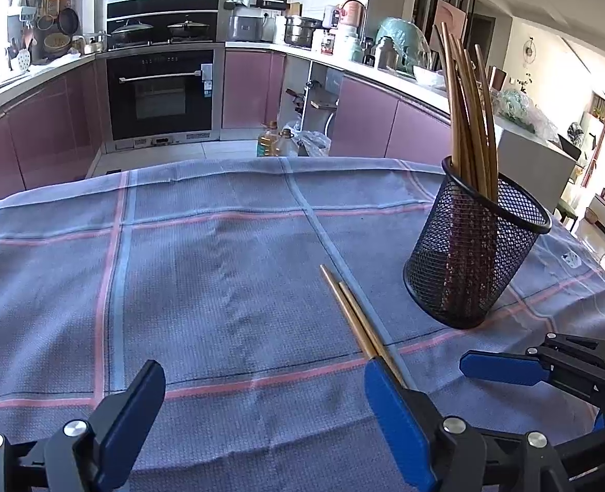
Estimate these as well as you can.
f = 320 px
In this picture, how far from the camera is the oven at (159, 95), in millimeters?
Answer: About 1926 millimeters.
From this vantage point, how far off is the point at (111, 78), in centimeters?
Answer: I'd say 168.4 centimeters.
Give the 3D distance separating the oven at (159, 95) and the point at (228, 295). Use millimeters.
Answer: That's roughly 2268 millimeters.
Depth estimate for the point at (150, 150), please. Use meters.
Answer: Its depth is about 2.086 meters.
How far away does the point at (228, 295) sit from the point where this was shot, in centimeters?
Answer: Close to 19.8 centimeters.
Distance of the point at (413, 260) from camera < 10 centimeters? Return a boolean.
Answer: False
